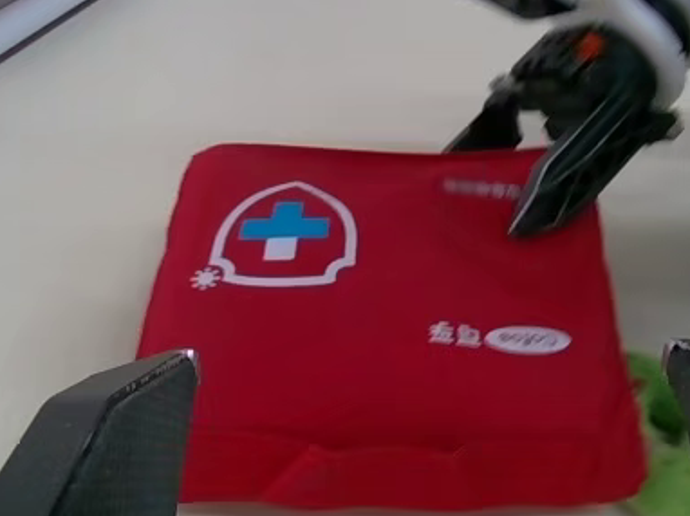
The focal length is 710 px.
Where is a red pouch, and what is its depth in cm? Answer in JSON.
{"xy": [400, 354], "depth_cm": 23.5}
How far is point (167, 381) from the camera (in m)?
0.090
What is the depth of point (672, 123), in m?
0.295
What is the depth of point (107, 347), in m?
0.308
